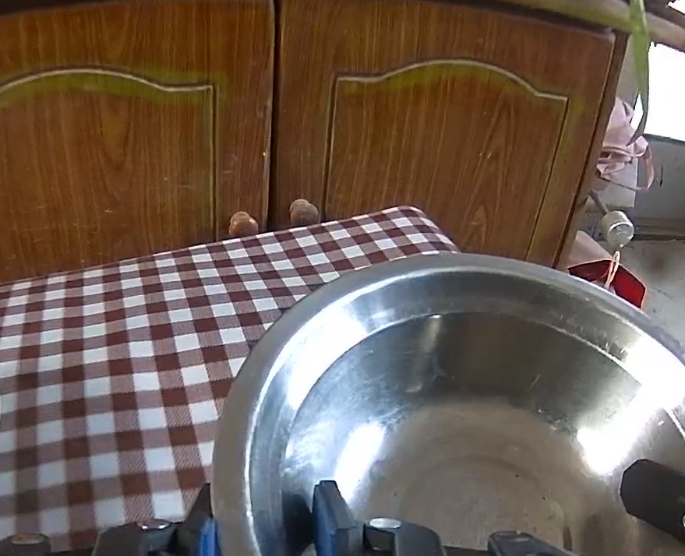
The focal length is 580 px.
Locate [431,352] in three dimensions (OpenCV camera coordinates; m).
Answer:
(0.031, 0.025, 0.197)

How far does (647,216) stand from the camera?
5.499 ft

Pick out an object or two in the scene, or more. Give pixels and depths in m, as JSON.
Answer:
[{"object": "large steel bowl", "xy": [492, 410], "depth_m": 0.197}, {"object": "checked table", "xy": [116, 332], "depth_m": 0.373}]

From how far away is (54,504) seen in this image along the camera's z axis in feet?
0.847

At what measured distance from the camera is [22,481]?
10.48 inches

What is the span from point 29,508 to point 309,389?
7.63 inches

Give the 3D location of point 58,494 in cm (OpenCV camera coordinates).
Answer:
(-14.8, 11.1, 26.4)

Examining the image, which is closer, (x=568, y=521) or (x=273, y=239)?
(x=568, y=521)

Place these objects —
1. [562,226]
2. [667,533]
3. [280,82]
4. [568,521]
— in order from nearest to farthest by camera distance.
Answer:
[667,533], [568,521], [280,82], [562,226]

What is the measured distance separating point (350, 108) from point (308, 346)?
39.4 centimetres

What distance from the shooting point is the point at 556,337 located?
0.197 m

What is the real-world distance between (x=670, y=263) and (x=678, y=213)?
275 millimetres

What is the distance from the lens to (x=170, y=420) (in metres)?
0.319

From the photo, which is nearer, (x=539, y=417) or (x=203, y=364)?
(x=539, y=417)

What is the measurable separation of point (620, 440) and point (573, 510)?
0.097ft

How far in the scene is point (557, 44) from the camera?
1.766 ft

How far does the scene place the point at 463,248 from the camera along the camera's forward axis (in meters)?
0.652

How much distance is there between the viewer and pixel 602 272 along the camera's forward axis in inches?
38.13
